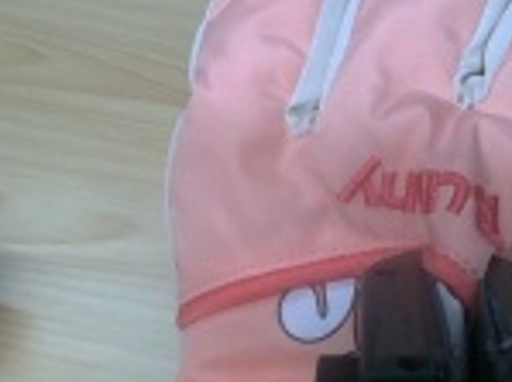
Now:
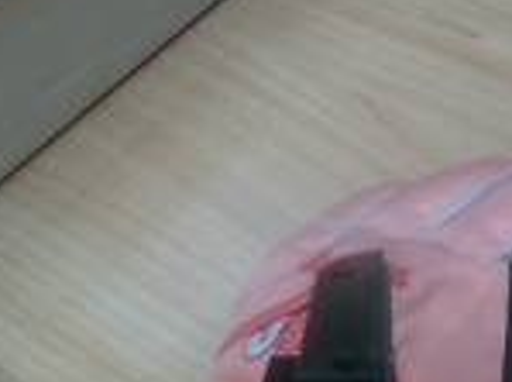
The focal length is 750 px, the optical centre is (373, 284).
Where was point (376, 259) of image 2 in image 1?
moved
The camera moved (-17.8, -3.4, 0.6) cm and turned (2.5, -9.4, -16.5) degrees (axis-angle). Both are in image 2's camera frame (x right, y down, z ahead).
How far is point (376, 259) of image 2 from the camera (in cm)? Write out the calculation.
In image 1: it moved, so can't triangulate
Depth ≈ 11.5 cm
